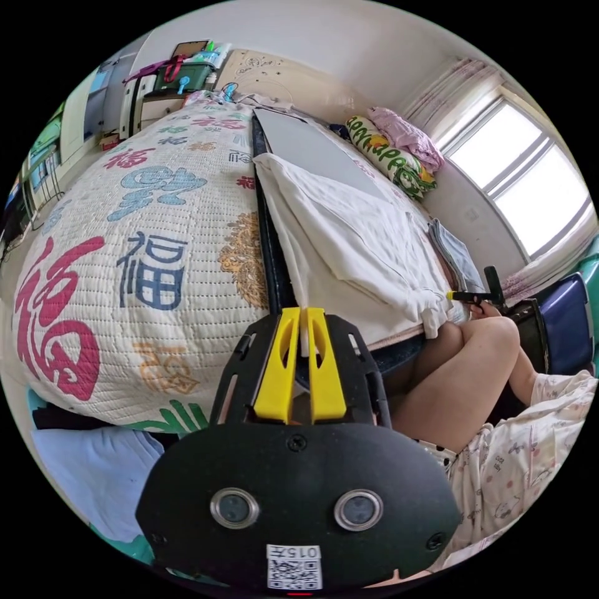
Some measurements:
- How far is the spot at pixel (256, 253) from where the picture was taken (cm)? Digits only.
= 23.5
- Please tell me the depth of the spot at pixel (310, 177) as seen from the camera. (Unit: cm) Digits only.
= 35.3
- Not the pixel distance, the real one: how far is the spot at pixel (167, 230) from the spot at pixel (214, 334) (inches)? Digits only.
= 6.2
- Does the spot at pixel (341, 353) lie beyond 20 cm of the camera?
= Nope
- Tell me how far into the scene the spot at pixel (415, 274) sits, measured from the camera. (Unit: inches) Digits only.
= 16.1
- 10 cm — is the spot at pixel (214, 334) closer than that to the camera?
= Nope
